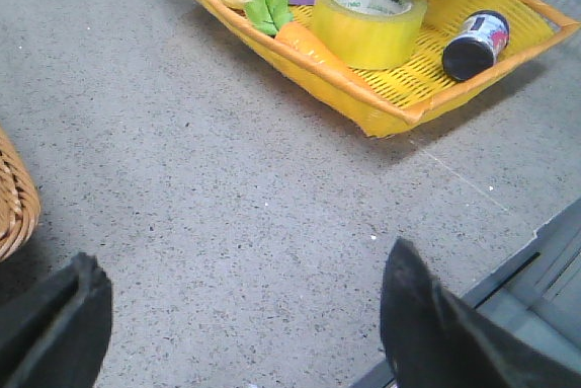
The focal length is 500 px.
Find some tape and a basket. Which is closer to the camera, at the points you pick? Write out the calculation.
Tape: pixel (370, 29), depth ≈ 46.5 cm
Basket: pixel (393, 111), depth ≈ 34.8 cm
Comparison: 34.8 < 46.5
Closer to the camera: basket
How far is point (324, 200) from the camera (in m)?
0.373
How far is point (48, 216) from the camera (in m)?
0.341
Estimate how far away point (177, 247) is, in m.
0.331
